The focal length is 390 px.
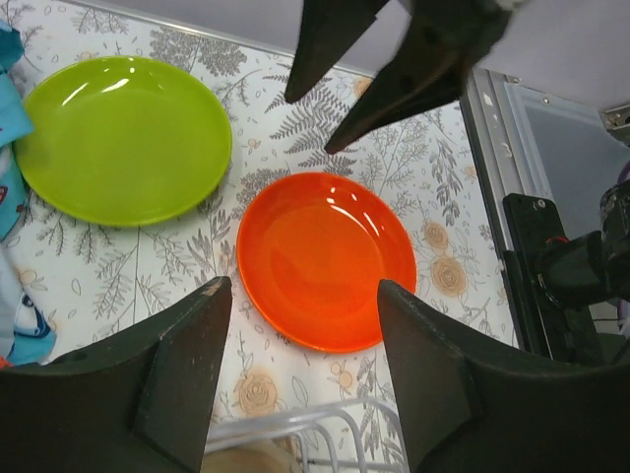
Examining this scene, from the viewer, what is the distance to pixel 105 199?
27.8 cm

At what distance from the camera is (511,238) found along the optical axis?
0.406 metres

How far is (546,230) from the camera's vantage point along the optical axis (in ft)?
1.363

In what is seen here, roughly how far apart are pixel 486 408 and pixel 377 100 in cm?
14.7

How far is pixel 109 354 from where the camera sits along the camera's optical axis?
7.6cm

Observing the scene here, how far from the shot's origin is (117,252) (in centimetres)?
27.2

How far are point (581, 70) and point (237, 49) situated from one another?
0.460 meters

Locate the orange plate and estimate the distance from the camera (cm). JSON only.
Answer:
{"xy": [330, 258], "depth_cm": 32.0}

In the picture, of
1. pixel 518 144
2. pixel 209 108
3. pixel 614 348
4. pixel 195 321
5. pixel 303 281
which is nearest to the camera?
pixel 195 321

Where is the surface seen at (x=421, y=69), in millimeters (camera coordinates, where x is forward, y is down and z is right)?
(148, -66, 44)

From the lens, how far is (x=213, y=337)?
123 mm

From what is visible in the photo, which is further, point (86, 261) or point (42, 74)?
point (42, 74)

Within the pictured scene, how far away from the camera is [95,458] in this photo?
61 millimetres

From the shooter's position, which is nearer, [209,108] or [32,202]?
[32,202]

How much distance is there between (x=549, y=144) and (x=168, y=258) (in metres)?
0.489

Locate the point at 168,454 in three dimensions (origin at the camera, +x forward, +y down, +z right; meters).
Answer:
(0.085, 0.048, -0.031)

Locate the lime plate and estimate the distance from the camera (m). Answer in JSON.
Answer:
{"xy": [123, 138], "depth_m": 0.303}

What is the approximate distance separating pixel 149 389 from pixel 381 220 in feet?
0.941

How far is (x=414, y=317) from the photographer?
0.101 metres
